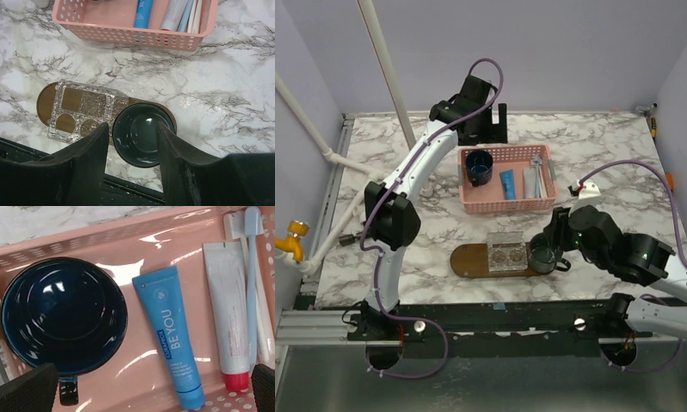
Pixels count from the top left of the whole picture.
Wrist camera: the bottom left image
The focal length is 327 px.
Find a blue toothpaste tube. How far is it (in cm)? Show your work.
Position in the image: (170, 334)
Endpoints: (153, 272), (199, 409)
Apparent size = √((199 − 153)² + (409 − 272)²) = 145 px
Real size ≈ 15.1 cm
Distance from the camera = focal length × real size / apparent size = 327 × 15.1 / 145 = 34.1 cm
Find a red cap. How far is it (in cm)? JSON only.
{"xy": [236, 382], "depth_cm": 35.5}
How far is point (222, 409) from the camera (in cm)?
34.3
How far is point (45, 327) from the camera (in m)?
0.300
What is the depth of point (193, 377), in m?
0.340
